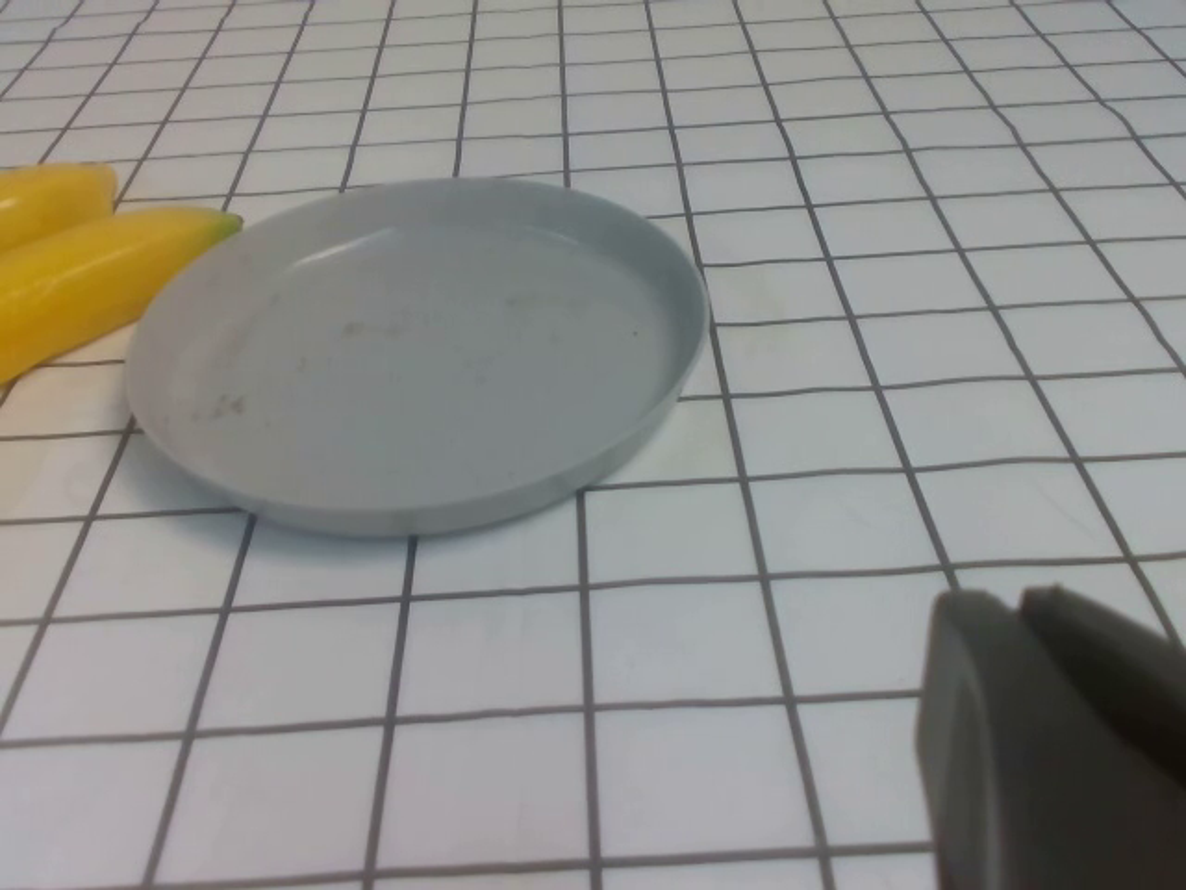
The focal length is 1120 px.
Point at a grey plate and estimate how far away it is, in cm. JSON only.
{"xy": [417, 343], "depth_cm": 39.5}
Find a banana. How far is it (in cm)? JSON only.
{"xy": [112, 273], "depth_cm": 39.3}
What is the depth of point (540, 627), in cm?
29.4
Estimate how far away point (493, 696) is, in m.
0.279
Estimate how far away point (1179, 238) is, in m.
0.425
